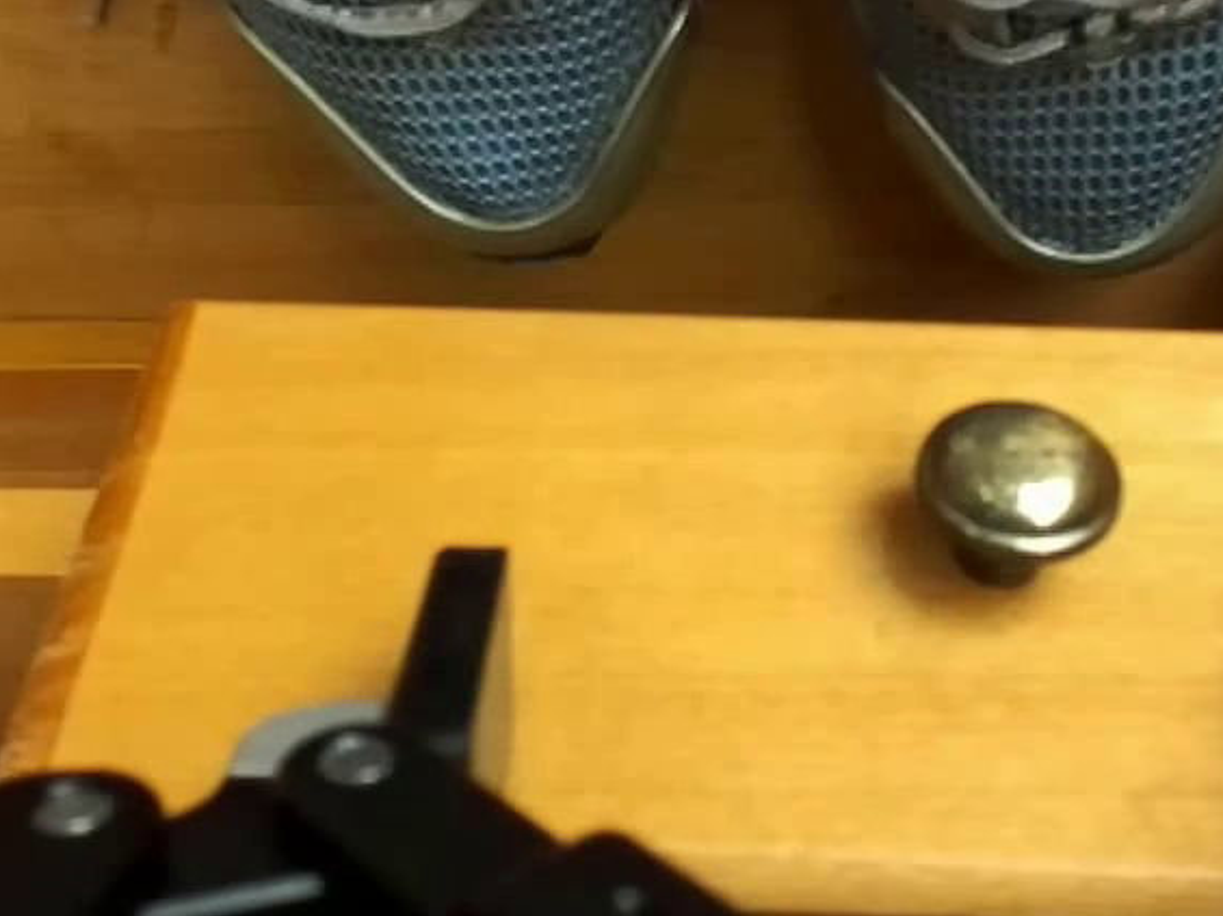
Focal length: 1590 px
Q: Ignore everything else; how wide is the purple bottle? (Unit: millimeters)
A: I don't see a purple bottle.
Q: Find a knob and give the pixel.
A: (1018, 488)
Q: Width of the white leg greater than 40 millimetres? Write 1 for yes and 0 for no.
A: I'd need a view that shows the white leg, and this one doesn't.
